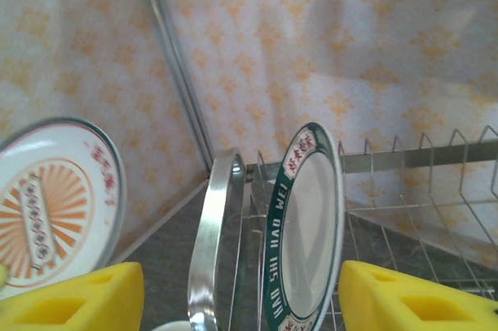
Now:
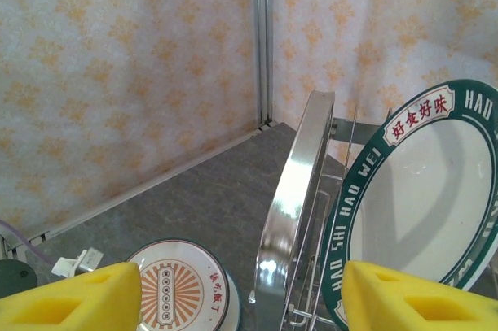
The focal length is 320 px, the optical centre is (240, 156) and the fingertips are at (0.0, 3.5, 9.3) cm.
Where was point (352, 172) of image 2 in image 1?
[272, 208]
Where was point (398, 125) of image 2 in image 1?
[291, 161]
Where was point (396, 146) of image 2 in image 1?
[295, 179]
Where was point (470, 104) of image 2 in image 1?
[321, 140]
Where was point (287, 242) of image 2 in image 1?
[208, 289]
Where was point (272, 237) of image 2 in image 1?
[196, 289]
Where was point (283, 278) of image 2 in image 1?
[213, 324]
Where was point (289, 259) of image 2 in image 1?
[212, 304]
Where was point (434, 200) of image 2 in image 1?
[319, 221]
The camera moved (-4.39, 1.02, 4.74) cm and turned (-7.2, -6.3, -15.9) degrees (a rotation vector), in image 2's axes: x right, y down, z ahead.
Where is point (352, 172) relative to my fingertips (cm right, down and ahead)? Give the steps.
Match in image 1: (272, 208)
Lens distortion: small
With the camera's turn undone = (272, 208) rotated by (7.2, 6.3, 15.9) degrees = (297, 180)
Parallax in x = 297 - 352 = -55 px
Pixels from centre = 297 - 240 = 57 px
Depth = (focal length · move right - pixels from centre · move ahead) / parallax = (320 · (-4.39) - 57 · 4.74) / (-55) = (-1404.8 - 270.18) / (-55) = -1674.98 / (-55) = 30.5 cm
Right of the camera = (x - centre x) · depth / focal length = (352 - 240) · 30.5 / 320 = 10.7 cm
Down from the camera = (y - centre y) · depth / focal length = (172 - 156) · 30.5 / 320 = 1.5 cm
From the fingertips = (right, down, depth) - fingertips = (10.7, 1.5, 30.5) - (0.0, 3.5, 9.3) = (10.7, -2.0, 21.2) cm
Between the fingers? no
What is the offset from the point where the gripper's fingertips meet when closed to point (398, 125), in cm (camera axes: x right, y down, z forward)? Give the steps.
Match in image 1: (291, 161)
Lens distortion: small
With the camera's turn undone = (291, 161) rotated by (7.2, 6.3, 15.9) degrees = (330, 140)
Parallax in x = 330 - 398 = -68 px
Pixels from centre = 330 - 240 = 90 px
Depth = (focal length · move right - pixels from centre · move ahead) / parallax = (320 · (-4.39) - 90 · 4.74) / (-68) = (-1404.8 - 426.6) / (-68) = -1831.4 / (-68) = 26.9 cm
Right of the camera ≈ 13.5 cm
Down from the camera ≈ -2.6 cm
From the fingertips = (right, down, depth) - fingertips = (13.5, -2.6, 26.9) - (0.0, 3.5, 9.3) = (13.5, -6.1, 17.6) cm
Between the fingers? no
